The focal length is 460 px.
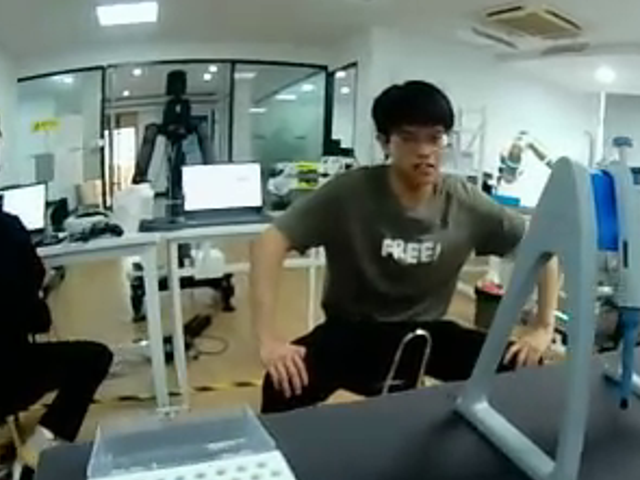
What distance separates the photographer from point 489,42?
475.1 centimetres

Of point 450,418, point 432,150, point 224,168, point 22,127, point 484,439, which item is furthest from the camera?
point 22,127

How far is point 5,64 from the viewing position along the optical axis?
4.12 m

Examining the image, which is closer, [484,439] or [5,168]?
[484,439]

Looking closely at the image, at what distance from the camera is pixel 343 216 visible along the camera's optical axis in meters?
1.19

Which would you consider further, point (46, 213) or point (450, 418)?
point (46, 213)

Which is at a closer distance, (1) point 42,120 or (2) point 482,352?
(2) point 482,352

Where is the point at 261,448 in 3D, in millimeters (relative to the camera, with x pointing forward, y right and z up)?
(318, -45, -155)

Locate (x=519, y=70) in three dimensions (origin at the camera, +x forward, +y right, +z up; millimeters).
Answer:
(5256, 2463, 2308)

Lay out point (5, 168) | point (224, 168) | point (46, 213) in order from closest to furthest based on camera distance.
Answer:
point (46, 213) < point (224, 168) < point (5, 168)

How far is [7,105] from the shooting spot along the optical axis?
4.31 metres

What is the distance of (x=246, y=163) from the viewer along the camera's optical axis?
2.04m

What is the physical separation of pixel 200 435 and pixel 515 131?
5.85 metres

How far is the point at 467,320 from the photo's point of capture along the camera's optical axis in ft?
9.81

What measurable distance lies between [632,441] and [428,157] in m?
0.83

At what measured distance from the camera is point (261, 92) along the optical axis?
5856 mm

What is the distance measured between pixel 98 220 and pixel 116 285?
7.511 feet

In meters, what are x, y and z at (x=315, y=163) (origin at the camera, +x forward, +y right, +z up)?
(2.028, -0.018, 0.339)

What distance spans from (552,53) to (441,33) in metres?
1.23

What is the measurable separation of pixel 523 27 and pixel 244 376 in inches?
161.52

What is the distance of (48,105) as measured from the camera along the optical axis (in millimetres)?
4871

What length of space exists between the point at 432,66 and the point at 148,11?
3.03 meters

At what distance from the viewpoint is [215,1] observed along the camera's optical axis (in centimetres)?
404.5
